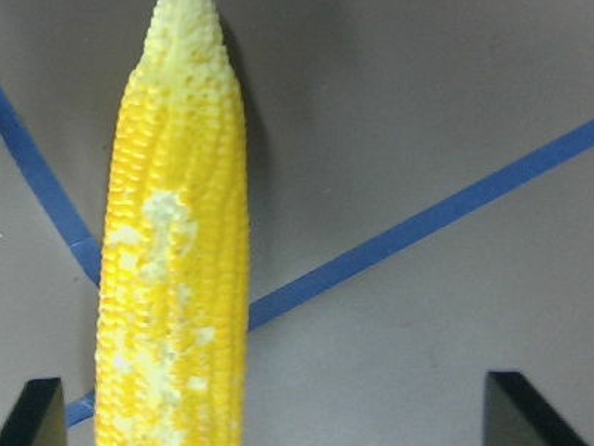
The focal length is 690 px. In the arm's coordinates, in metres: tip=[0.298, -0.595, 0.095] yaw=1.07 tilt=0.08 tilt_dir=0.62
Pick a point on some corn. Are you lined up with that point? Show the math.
Corn: pixel (175, 274)
Where the gripper would land: (241, 293)
Gap right in the image ≈ -0.021 m
Gap up in the image ≈ 0.010 m
Image right, in the arm's axes = (cos(yaw), sin(yaw)) = (cos(1.07), sin(1.07)) = (0.480, 0.877)
Image up, in the arm's axes = (-sin(yaw), cos(yaw)) = (-0.877, 0.480)
Move = gap right × image right + gap up × image up = -0.021 × (0.480, 0.877) + 0.010 × (-0.877, 0.480) = (-0.019, -0.014) m
New position = tip + move = (0.298, -0.595) + (-0.019, -0.014) = (0.279, -0.609) m
Length of the move = √((-0.019)² + (-0.014)²) = 0.024 m
Lined up (within 0.02 m)? 0.024 ≥ 0.02, so no
